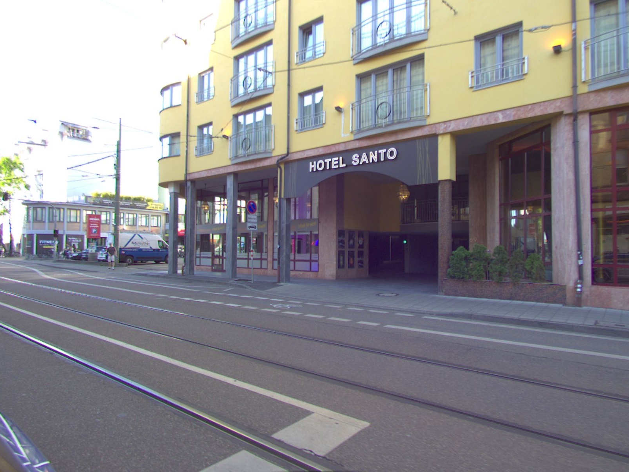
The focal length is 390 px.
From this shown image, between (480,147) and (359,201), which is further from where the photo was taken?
(359,201)

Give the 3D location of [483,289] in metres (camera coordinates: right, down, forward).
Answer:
(4.88, 1.51, 11.27)

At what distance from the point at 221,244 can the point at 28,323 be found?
15.5 meters

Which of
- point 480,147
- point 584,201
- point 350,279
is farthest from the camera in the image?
point 350,279

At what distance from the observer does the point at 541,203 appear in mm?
13520

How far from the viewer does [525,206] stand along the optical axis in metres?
13.8

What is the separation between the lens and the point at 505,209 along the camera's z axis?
42.7ft

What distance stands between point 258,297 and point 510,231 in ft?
28.1

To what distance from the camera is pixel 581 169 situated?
982cm

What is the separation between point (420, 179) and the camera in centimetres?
1260

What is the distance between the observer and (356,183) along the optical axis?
64.4 feet

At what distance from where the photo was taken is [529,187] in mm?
13818

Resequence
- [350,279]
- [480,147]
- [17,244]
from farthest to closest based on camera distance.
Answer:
[17,244] → [350,279] → [480,147]

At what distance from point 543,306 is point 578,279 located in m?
1.07

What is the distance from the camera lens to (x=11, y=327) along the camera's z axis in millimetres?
7549

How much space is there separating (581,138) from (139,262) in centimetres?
3110

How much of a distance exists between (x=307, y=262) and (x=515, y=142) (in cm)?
1049

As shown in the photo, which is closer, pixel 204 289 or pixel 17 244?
pixel 204 289

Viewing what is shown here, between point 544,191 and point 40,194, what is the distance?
67.3 m

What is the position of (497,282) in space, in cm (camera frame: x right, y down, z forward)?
(522, 129, 1114)

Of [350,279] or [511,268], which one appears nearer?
[511,268]

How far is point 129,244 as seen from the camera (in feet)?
104

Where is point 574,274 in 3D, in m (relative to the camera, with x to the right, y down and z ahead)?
(6.62, 0.95, 9.88)
